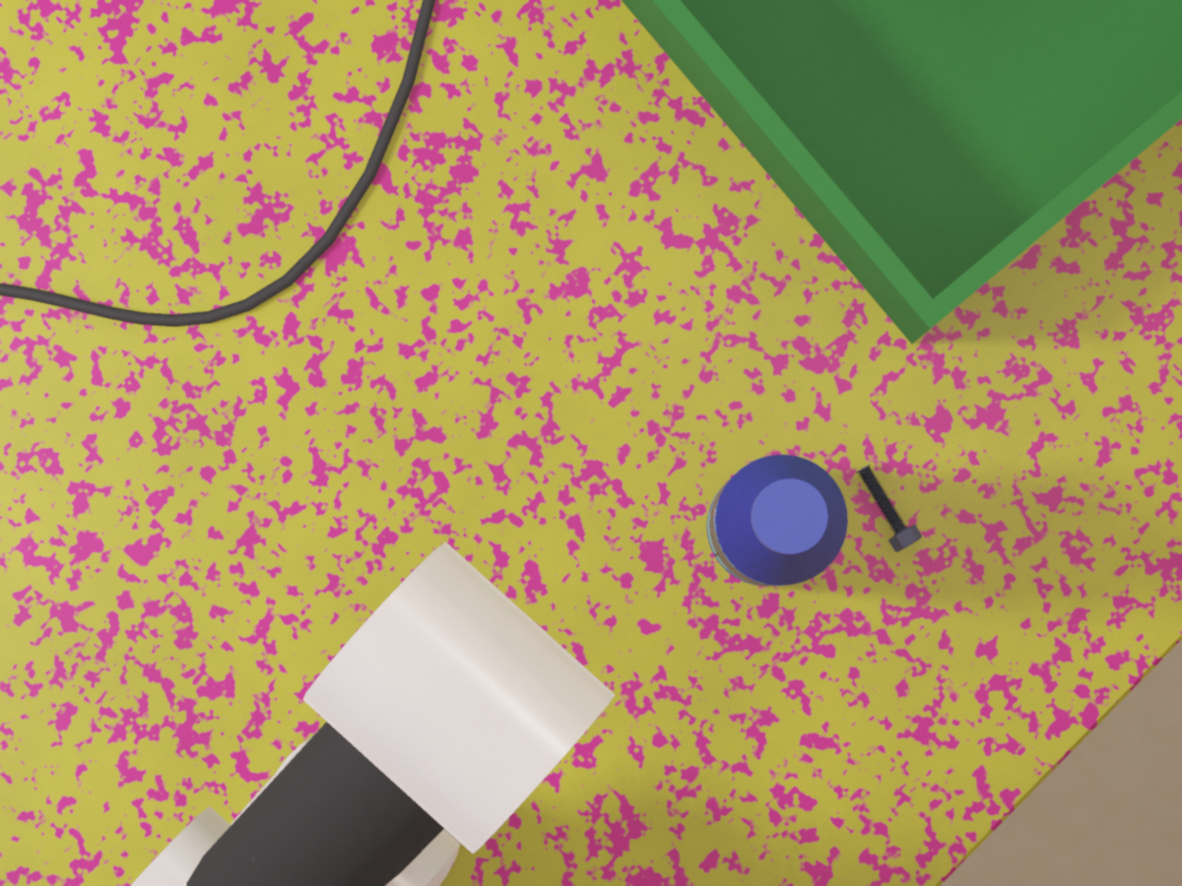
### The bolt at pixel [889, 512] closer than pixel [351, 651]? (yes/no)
no

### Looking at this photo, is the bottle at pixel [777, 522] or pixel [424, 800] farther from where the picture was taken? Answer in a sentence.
Of the two, the bottle at pixel [777, 522] and pixel [424, 800], the farther is the bottle at pixel [777, 522].

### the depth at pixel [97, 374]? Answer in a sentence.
The camera depth at pixel [97, 374] is 4 ft.

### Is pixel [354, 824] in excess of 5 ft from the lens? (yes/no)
no

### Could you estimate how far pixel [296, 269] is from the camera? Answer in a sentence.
Pixel [296, 269] has a depth from the camera of 4 ft.

